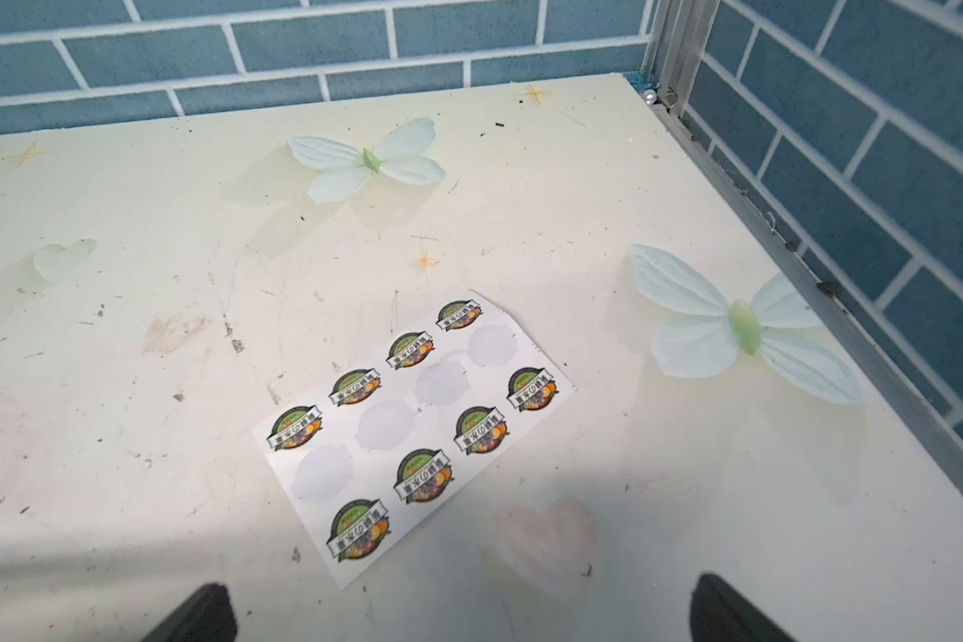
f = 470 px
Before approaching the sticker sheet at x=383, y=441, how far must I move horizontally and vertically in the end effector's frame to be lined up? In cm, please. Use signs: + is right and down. -2.7, 3.5
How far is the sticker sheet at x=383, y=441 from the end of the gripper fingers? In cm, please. 9.9
